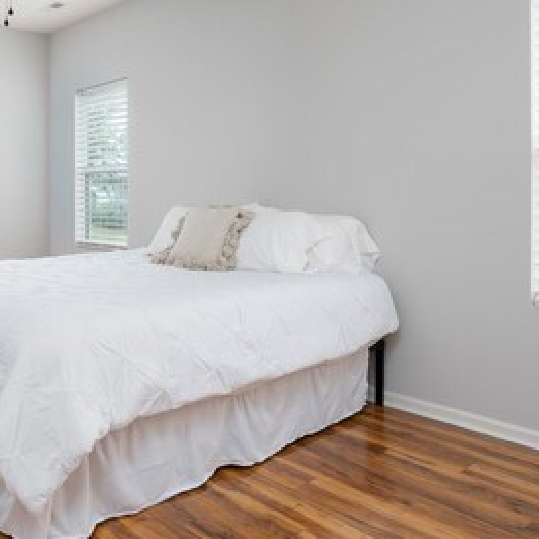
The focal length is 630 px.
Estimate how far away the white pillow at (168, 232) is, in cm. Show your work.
Edge pixels: (181, 205), (153, 258)
Physical size ≈ 37.0 cm
Apparent size = sqrt((181 - 153)^2 + (258 - 205)^2) = 60 px
Distance = focal length * physical size / apparent size = 630 * 37.0 / 60 = 388.5 cm
